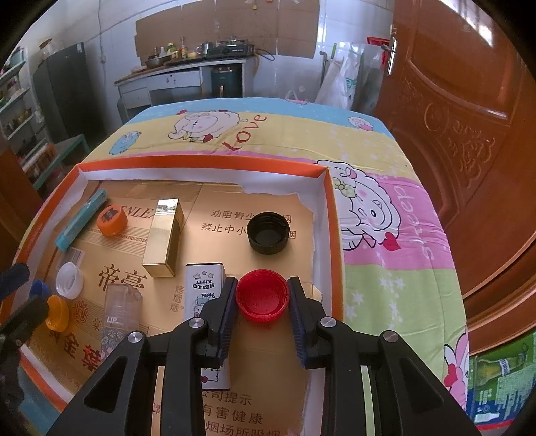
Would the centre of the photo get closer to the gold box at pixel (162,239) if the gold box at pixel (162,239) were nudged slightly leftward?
no

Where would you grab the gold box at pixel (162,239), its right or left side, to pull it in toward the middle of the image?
right

